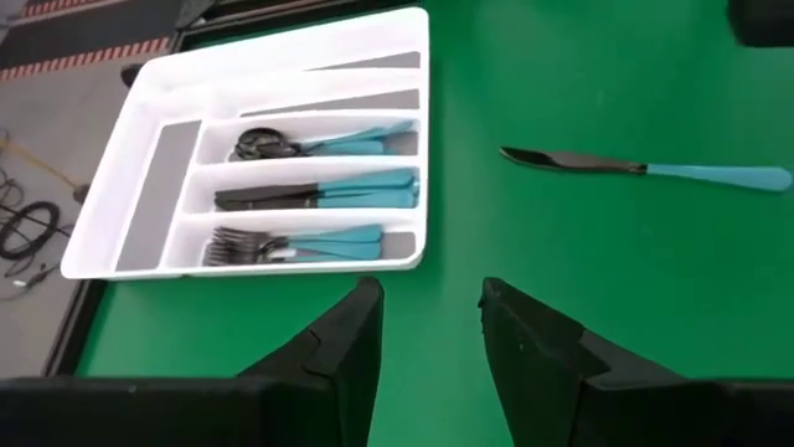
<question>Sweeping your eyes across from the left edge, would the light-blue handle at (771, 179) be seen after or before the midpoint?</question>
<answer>after</answer>
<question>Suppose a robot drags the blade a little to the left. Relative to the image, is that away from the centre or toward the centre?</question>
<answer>toward the centre</answer>
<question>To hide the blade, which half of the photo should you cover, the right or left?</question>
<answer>right</answer>
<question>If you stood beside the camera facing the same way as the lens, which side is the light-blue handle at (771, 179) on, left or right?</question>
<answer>right</answer>
